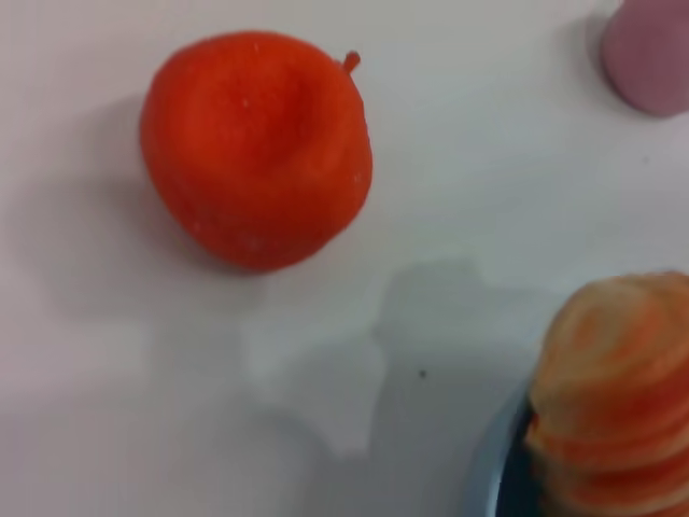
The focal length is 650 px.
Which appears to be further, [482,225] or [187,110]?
[482,225]

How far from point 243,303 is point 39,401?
7.6 cm

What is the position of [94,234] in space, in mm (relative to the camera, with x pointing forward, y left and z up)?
(243, 89, 10)

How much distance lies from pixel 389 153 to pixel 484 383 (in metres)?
0.105

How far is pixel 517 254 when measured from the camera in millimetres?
283

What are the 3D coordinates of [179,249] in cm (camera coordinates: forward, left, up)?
(24.8, 6.0, 0.5)

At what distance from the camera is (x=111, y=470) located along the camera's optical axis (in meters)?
0.218

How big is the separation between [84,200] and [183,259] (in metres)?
0.042

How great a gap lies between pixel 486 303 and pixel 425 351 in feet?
0.115

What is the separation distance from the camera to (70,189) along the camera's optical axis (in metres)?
0.246

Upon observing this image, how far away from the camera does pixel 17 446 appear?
0.214m

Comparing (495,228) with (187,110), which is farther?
(495,228)

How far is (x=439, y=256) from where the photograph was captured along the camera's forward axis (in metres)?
0.274

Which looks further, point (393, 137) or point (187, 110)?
point (393, 137)

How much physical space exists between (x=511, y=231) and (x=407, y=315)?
0.064m

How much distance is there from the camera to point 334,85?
8.82 inches

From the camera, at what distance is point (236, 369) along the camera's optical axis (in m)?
0.238

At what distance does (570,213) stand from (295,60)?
14.8 centimetres

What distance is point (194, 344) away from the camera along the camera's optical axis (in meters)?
0.238

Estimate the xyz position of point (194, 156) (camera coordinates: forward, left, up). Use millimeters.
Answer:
(211, 46, 34)

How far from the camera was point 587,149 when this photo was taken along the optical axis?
1.022ft
